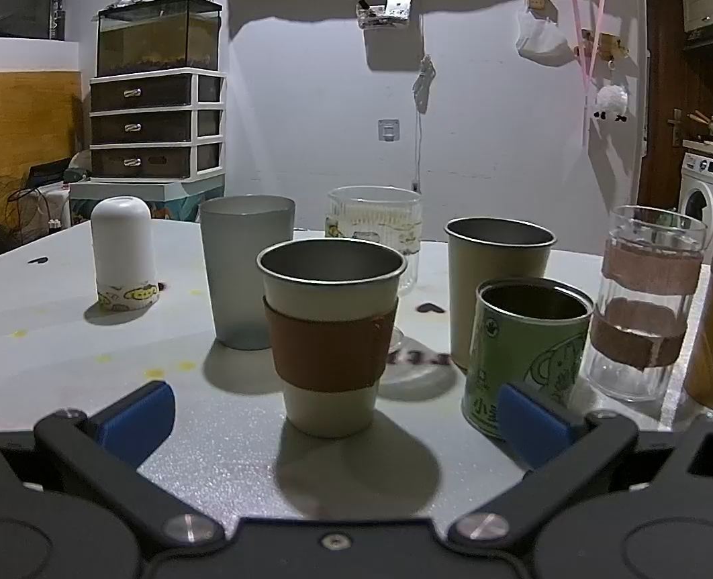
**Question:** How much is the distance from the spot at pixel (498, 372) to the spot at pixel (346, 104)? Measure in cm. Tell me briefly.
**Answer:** Close to 112.1 cm.

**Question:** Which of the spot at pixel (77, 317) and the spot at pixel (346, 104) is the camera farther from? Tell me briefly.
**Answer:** That's the spot at pixel (346, 104).

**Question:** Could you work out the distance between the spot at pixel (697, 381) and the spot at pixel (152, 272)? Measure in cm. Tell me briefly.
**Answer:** Estimated: 49.6 cm.

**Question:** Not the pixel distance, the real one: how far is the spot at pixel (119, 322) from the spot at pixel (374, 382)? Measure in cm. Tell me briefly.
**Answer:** Just about 27.4 cm.

